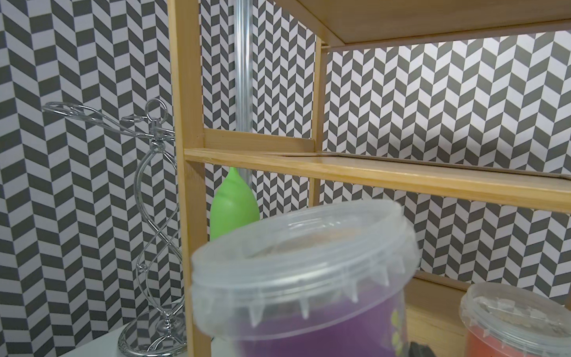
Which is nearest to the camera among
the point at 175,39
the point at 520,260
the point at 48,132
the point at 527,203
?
the point at 527,203

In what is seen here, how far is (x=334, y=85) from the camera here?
0.60m

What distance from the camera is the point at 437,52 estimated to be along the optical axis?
478mm

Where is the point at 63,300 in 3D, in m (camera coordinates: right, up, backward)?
(-0.379, -0.201, -0.507)

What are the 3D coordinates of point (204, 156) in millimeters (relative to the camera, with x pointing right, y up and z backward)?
(-58, 14, -213)

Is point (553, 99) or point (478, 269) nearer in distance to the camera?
point (553, 99)

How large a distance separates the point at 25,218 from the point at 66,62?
240 mm

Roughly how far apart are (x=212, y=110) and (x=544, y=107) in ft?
2.24

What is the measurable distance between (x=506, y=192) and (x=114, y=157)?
0.62 meters

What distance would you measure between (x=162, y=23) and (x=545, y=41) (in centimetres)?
70.4

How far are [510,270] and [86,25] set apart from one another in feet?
2.76

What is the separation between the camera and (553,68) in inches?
14.89

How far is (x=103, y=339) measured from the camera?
0.48 m

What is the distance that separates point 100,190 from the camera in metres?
0.55

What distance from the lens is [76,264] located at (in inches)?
20.55

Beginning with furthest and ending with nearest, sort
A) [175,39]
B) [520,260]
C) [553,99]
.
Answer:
[520,260] → [553,99] → [175,39]

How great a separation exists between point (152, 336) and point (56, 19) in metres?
0.49

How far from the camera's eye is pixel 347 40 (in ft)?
1.16

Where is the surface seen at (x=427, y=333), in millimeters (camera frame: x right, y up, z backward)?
(132, -135, -217)

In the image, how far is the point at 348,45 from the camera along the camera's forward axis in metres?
0.36

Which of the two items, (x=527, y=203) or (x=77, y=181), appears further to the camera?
(x=77, y=181)

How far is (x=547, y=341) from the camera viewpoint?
122 mm
